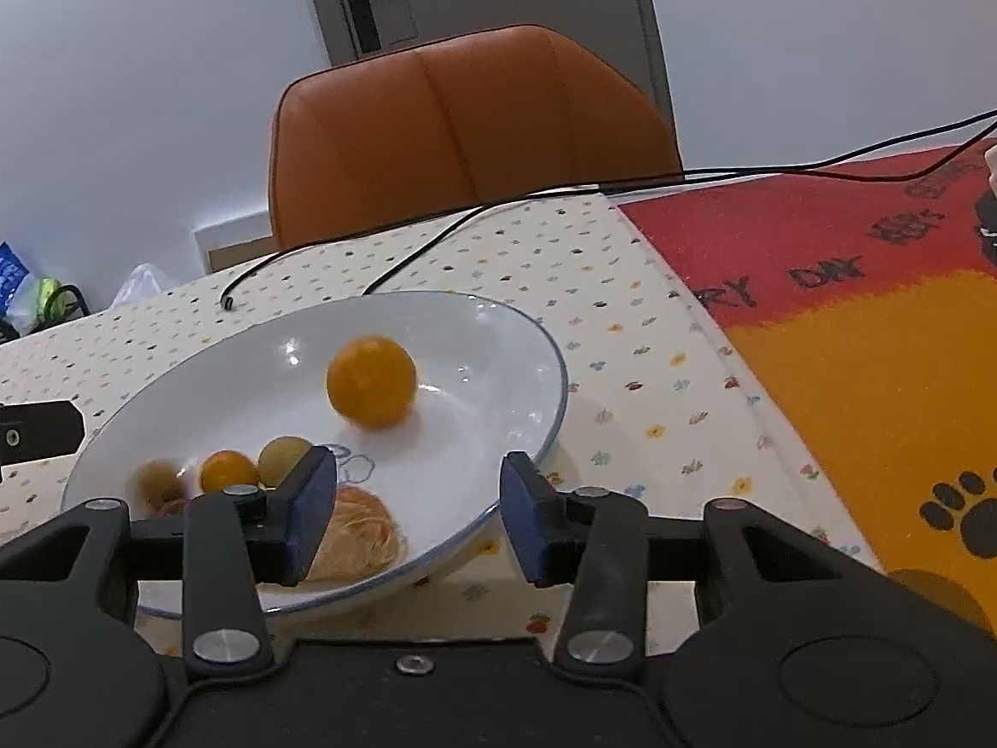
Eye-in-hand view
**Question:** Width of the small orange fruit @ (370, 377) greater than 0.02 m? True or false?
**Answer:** True

